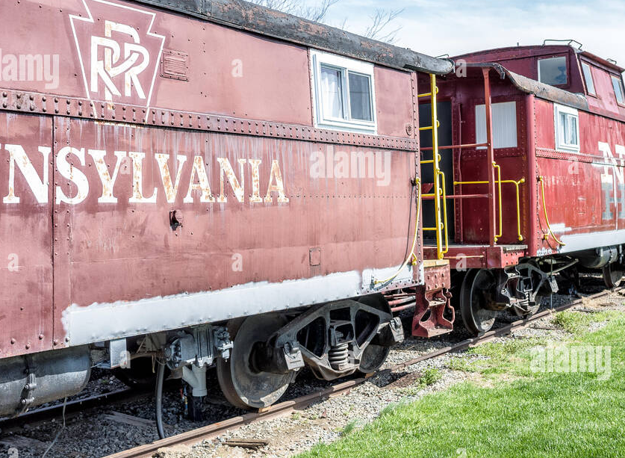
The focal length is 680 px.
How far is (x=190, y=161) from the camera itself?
16.2 feet

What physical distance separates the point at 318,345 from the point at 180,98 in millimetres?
3120

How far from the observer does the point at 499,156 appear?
9801mm

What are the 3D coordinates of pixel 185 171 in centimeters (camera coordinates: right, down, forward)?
(-91, -42, 491)

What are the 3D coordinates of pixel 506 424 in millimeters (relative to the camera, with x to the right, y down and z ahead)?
(1666, 1669, 5778)

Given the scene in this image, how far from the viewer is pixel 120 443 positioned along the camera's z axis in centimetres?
587

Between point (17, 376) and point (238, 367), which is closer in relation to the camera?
point (17, 376)

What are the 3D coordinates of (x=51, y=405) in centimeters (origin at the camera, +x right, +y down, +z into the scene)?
(-249, 168, 668)

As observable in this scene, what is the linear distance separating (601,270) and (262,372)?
1014 cm

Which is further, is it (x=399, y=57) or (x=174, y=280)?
(x=399, y=57)

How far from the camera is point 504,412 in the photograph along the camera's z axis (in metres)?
6.14

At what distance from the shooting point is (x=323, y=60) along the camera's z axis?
20.4 feet

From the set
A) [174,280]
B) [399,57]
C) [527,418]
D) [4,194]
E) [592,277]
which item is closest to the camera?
[4,194]

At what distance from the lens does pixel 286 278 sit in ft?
18.9

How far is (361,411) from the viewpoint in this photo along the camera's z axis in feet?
21.8

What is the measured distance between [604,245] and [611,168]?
1527 mm

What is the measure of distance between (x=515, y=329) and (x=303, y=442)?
5.64 meters

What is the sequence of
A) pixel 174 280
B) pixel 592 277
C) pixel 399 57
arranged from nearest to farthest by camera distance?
pixel 174 280
pixel 399 57
pixel 592 277

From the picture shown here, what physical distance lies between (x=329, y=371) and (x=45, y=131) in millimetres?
3983

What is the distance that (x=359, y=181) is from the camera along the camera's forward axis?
6588 millimetres

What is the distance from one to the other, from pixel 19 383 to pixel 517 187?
720 cm

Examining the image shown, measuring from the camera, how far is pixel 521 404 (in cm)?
634

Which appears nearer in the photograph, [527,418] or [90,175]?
[90,175]
